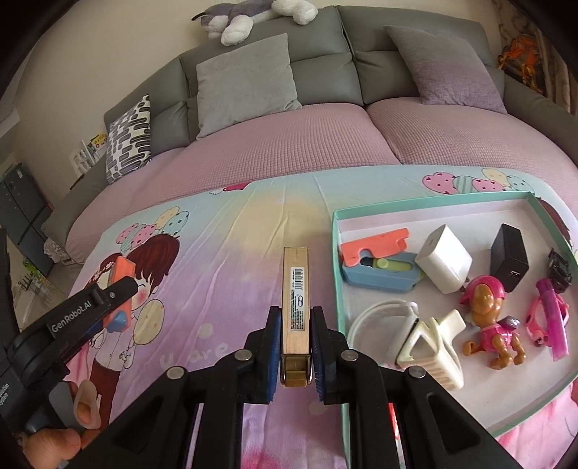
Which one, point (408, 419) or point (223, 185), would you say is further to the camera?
point (223, 185)

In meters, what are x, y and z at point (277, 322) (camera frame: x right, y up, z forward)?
(-0.008, -0.032, 0.103)

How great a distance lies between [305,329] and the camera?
4.18 inches

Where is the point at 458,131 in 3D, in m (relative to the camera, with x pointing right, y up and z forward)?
(0.375, 0.280, 0.341)

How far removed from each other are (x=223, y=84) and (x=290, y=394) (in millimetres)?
908

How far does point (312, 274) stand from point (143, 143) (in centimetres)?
109.9

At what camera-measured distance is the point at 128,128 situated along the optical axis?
734 millimetres

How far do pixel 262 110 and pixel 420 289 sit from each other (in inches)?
29.08

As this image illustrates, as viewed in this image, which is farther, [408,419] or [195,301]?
[195,301]

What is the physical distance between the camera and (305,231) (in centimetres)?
25.8

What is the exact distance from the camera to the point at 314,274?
0.718ft

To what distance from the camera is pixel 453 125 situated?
0.37 m

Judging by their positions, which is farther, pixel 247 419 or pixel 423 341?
pixel 247 419

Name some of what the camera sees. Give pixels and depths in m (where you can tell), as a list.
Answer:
- white charger (444, 263): 0.145 m
- black charger (509, 256)
- slim gold box (295, 292): 0.121 m
- white clip (430, 346): 0.105 m
- teal-rimmed tray (338, 274): 0.184 m

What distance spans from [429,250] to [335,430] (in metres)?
0.16

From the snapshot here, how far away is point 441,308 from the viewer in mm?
157

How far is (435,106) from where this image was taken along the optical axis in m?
0.47

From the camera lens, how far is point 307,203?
0.945 ft
